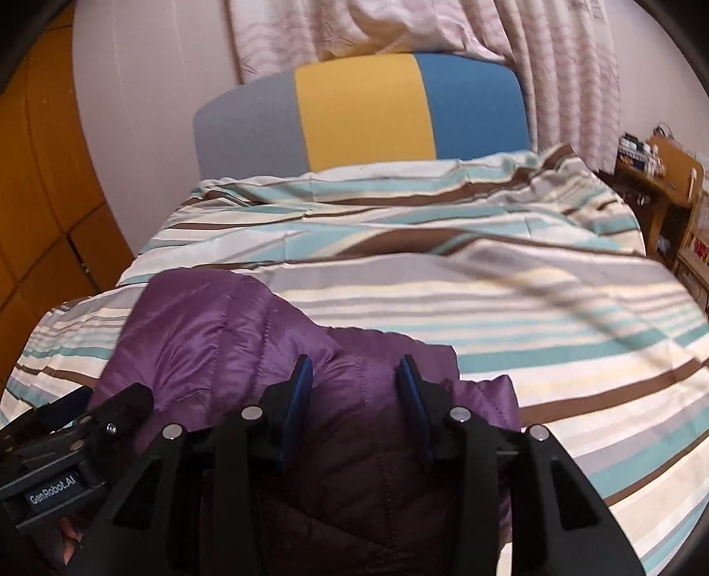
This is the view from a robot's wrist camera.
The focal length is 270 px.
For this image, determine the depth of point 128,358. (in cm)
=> 10.9 cm, roughly.
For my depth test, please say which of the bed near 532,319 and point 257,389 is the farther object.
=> Looks like the bed near 532,319.
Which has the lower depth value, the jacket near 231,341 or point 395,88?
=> That would be the jacket near 231,341.
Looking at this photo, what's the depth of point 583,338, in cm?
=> 17.9 cm.
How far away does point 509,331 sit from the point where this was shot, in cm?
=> It's 20.5 cm away.
